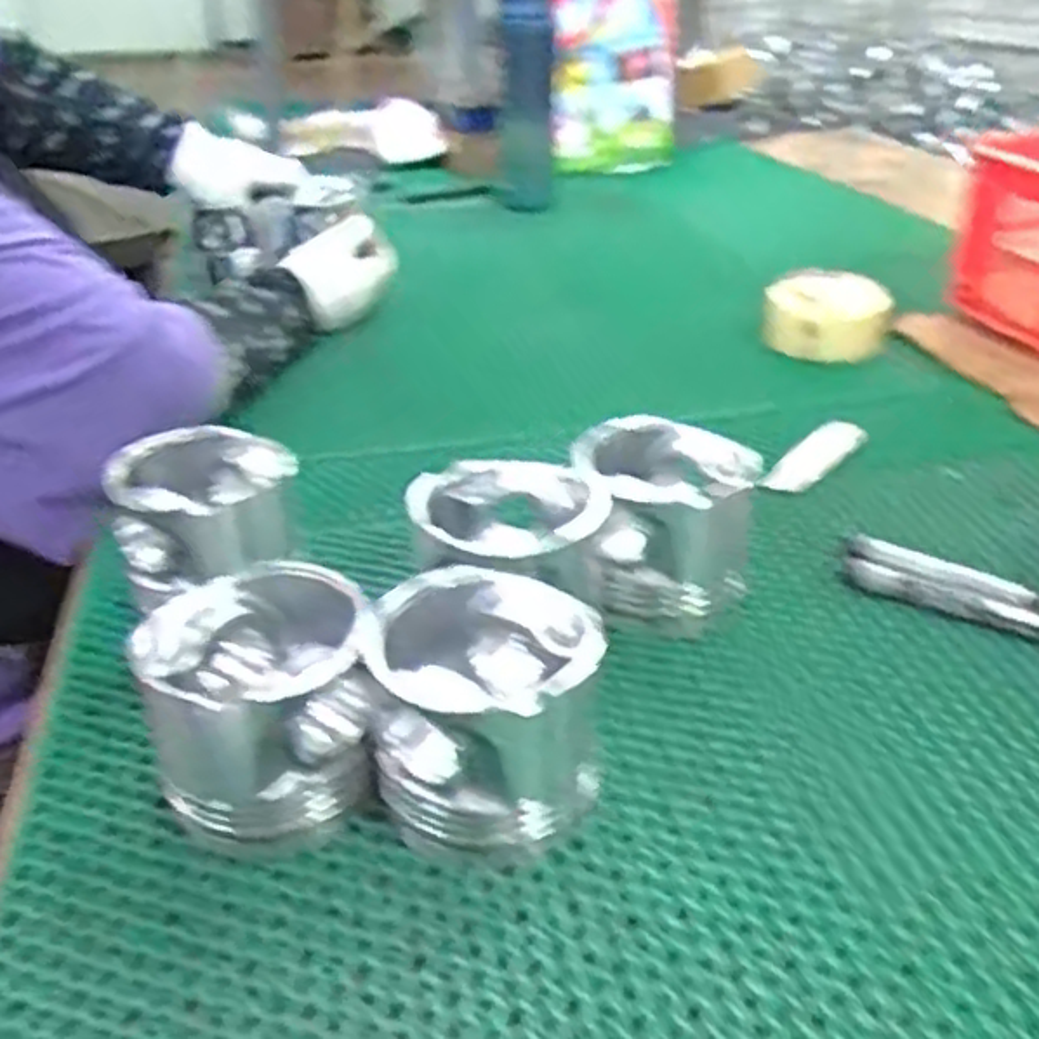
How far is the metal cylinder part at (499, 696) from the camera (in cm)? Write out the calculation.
Edges: (493, 569), (493, 861)
True size ≈ 12.6 cm
Size in pixels = 861 − 569 = 292 px
Focal length ≈ 1030 px
Depth = focal length × true size / size in pixels = 1030 × 12.6 / 292 = 44.4 cm
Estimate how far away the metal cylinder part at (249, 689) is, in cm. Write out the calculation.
Edges: (258, 564), (258, 851)
True size ≈ 12.6 cm
Size in pixels = 851 − 564 = 287 px
Depth = focal length × true size / size in pixels = 1030 × 12.6 / 287 = 45.2 cm
